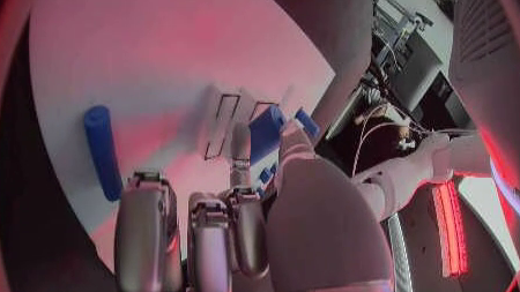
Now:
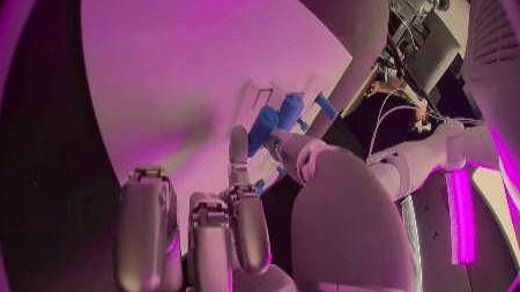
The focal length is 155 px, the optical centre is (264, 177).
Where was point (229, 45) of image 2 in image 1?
[187, 41]
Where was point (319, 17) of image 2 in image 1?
[297, 21]
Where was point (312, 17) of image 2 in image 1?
[289, 20]
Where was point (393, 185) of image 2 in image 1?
[378, 204]
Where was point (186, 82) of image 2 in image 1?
[137, 81]
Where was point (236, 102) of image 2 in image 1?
[200, 110]
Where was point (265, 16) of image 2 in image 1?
[231, 11]
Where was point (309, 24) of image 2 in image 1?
[285, 28]
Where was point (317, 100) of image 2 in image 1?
[297, 117]
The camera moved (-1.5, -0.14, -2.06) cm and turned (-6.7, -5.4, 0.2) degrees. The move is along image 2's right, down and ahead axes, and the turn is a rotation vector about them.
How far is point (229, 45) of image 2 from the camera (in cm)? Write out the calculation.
Match in image 1: (187, 41)
Lens distortion: too large to triangulate
Depth by eye ≈ 8.7 cm
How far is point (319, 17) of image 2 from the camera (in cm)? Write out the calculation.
Match in image 1: (297, 21)
Lens distortion: too large to triangulate
Depth by eye ≈ 12.1 cm
